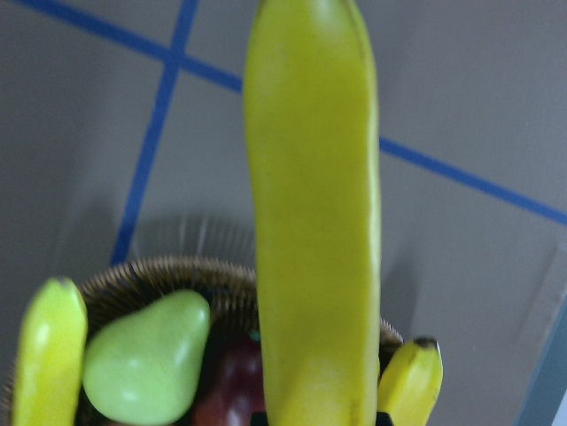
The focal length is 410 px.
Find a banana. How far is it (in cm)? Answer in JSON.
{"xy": [310, 75], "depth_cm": 10.9}
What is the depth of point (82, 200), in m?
0.29
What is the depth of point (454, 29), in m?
0.33
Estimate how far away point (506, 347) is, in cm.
39.5
